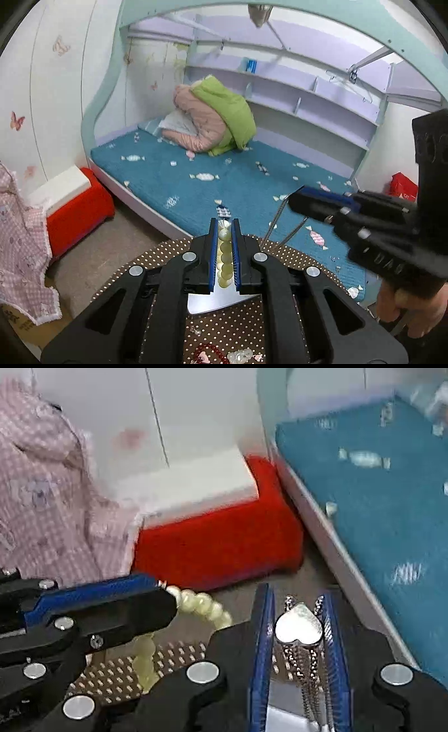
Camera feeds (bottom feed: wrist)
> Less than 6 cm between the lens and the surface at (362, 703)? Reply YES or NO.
NO
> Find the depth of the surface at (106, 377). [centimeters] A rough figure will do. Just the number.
125
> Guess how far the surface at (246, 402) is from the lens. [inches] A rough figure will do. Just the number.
54
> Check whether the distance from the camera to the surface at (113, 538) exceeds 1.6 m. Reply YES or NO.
NO
